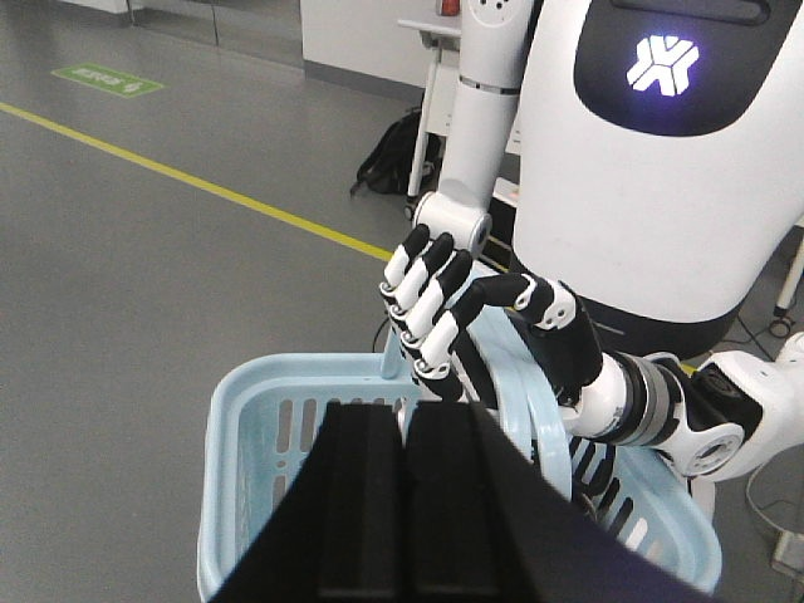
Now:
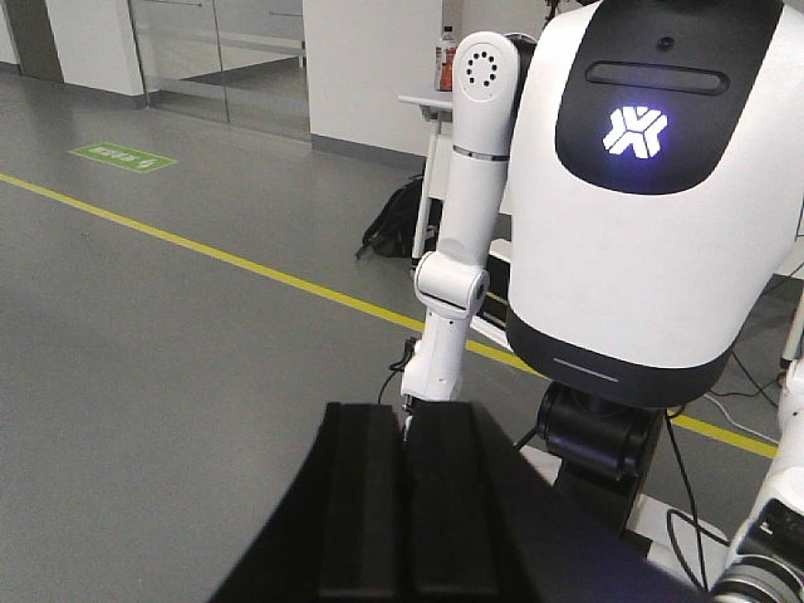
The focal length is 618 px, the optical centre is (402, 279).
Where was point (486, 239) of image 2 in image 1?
[491, 180]
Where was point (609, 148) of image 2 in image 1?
[633, 84]
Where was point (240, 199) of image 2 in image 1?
[230, 128]
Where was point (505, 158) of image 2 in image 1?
[516, 92]
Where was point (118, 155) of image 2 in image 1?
[103, 77]
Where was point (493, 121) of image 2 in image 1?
[503, 49]
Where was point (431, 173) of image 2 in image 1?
[429, 106]
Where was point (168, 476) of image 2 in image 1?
[160, 410]
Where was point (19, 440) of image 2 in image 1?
[7, 371]
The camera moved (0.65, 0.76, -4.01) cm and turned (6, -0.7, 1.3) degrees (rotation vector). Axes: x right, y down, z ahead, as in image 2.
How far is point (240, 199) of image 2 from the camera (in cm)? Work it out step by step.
In image 1: (230, 128)
Lens distortion: small
Corrected for the turn = (230, 128) rotated by (-6, 0.7, -1.3) degrees = (239, 199)
Shift in x = 239 - 240 = -1 px, too small to triangulate
Depth ≈ 340.5 cm
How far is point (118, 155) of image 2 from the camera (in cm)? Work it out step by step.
In image 1: (103, 77)
Lens distortion: small
Corrected for the turn = (103, 77) rotated by (-6, 0.7, -1.3) degrees = (117, 154)
Shift in x = 117 - 118 = -1 px, too small to triangulate
Depth ≈ 405.7 cm
